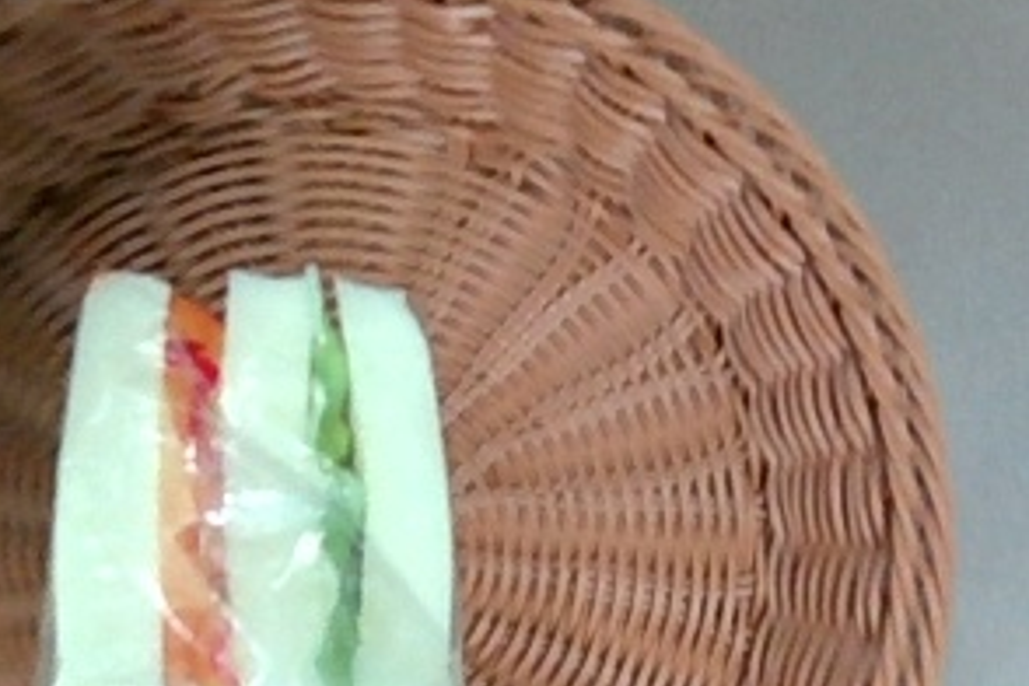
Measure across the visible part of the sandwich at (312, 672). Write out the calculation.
Physical span ≈ 4.6 cm
Opposite edges: (50, 672), (460, 672)
Span in pixels = 460 − 50 = 410 px
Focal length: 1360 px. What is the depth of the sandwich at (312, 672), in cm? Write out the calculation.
Distance = focal length × physical span ÷ span in pixels = 1360 × 4.6 ÷ 410 = 15.3 cm
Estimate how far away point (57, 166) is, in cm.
32.8
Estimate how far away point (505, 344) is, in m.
0.341
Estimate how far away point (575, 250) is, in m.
0.338
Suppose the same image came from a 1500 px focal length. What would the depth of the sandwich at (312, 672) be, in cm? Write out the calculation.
Distance = focal length × physical span ÷ span in pixels = 1500 × 4.6 ÷ 410 = 16.8 cm
